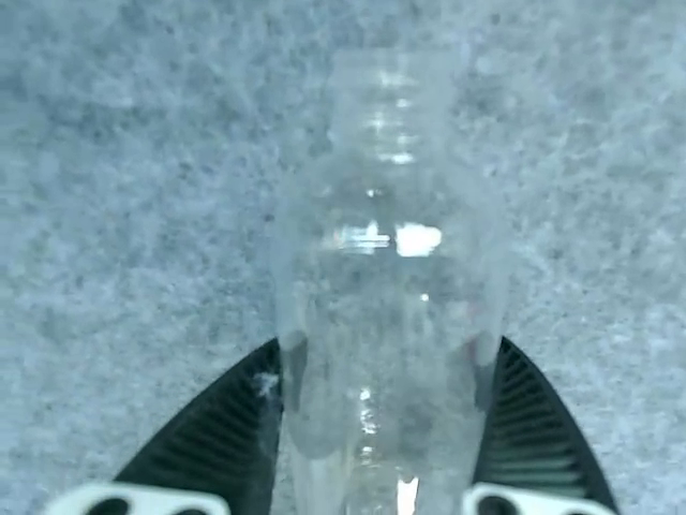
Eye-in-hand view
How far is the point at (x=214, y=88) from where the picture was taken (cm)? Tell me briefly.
The point at (x=214, y=88) lies at roughly 9.5 centimeters from the camera.
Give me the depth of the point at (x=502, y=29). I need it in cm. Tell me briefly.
The estimated depth of the point at (x=502, y=29) from the camera is 8.7 centimeters.
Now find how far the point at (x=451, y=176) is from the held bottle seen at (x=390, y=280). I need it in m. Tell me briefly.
The held bottle seen at (x=390, y=280) and the point at (x=451, y=176) are 0.026 meters apart.
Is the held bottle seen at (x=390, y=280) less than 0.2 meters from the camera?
Yes
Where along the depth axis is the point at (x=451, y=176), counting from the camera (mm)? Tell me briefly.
The point at (x=451, y=176) has a depth from the camera of 97 millimeters.
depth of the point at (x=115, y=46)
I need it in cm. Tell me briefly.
From the lens, the point at (x=115, y=46) is about 9.3 centimeters away.
